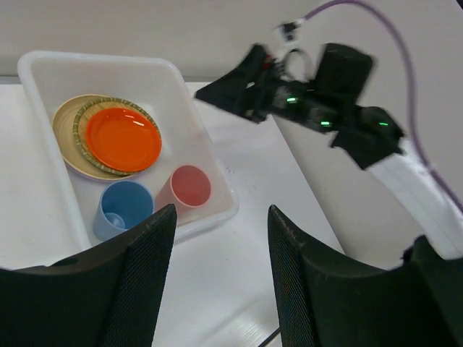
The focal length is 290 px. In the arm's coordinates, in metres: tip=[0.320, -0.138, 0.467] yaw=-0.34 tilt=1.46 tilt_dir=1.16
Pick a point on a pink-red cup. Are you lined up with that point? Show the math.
Pink-red cup: at (187, 189)
Spot straight below the gripper: (85, 305)
Error right in the picture ~ 0.121 m
Error up in the picture ~ 0.212 m
Picture right, in the arm's axes = (cos(yaw), sin(yaw)) = (cos(-0.34), sin(-0.34)) = (0.943, -0.333)
Picture up, in the arm's axes = (-sin(yaw), cos(yaw)) = (0.333, 0.943)
Move = error right * picture right + error up * picture up = 0.121 * (0.943, -0.333) + 0.212 * (0.333, 0.943) = (0.185, 0.160) m
Goal = tip + move = (0.320, -0.138) + (0.185, 0.160) = (0.505, 0.022) m
Distance to move = sqrt(0.185**2 + 0.160**2) = 0.245 m
Lined up (within 0.02 m)? 0.245 >= 0.02, so no
